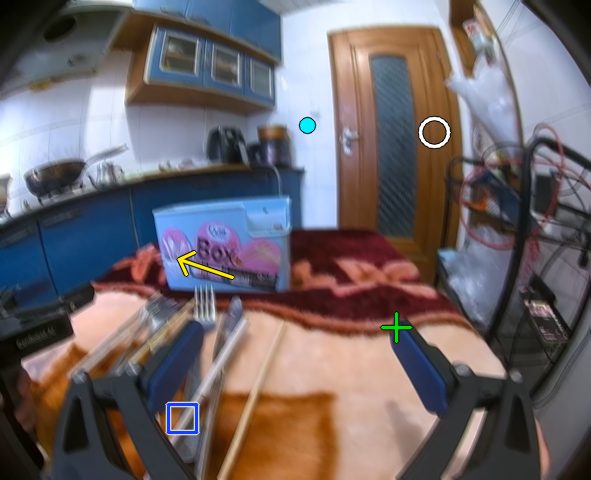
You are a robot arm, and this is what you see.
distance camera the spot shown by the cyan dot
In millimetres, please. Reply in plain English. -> The camera is separated from the spot shown by the cyan dot by 1484 mm.
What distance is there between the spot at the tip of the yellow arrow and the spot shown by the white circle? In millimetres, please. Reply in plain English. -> The distance from the spot at the tip of the yellow arrow to the spot shown by the white circle is 1504 mm.
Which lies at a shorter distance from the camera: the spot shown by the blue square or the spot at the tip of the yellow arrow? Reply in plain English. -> When the spot shown by the blue square and the spot at the tip of the yellow arrow are compared by distance to the camera, the closer is the spot shown by the blue square.
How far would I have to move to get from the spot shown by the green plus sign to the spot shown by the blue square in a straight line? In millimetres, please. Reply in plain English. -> The distance of the spot shown by the green plus sign from the spot shown by the blue square is about 141 mm.
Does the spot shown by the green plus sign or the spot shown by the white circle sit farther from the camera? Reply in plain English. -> In this photo, of the spot shown by the green plus sign and the spot shown by the white circle, the more distant one is the spot shown by the white circle.
